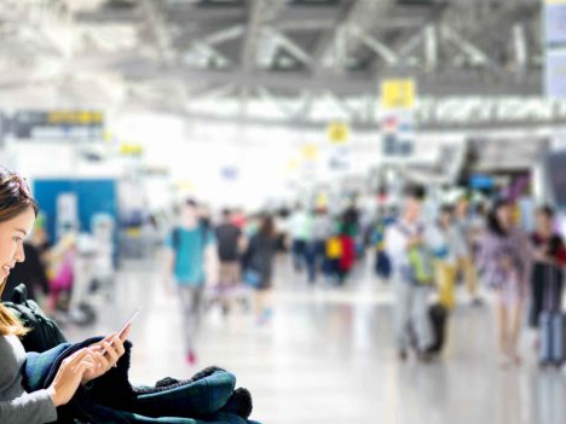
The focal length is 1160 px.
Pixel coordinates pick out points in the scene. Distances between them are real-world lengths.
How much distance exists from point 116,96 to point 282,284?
1224cm

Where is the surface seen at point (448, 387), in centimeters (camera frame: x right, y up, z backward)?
(137, -145, -957)

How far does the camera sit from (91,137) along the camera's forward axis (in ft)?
69.1

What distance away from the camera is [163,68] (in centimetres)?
3712

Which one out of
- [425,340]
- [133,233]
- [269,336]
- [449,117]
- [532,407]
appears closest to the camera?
[532,407]

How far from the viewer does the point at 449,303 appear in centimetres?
1637

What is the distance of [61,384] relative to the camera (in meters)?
2.47

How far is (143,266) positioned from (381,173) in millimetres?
8973

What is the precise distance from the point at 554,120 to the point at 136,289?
135 ft

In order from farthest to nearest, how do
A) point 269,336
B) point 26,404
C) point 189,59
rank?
point 189,59 > point 269,336 > point 26,404

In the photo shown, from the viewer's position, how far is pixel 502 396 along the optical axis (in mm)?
8956

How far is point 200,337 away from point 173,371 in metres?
3.51

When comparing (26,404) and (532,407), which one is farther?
(532,407)

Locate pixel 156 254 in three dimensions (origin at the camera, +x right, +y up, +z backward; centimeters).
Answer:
(-467, -157, -4267)

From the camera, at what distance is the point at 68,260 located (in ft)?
51.2

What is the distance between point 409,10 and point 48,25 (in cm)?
1366

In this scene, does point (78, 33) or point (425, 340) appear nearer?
point (425, 340)

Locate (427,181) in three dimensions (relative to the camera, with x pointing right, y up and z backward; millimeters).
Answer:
(4085, 855, -32701)

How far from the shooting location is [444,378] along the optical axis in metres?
10.1

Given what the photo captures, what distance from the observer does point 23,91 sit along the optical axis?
100ft

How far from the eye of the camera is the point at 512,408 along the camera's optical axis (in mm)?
8369

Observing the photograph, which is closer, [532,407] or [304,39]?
[532,407]

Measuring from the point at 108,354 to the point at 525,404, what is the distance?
655cm
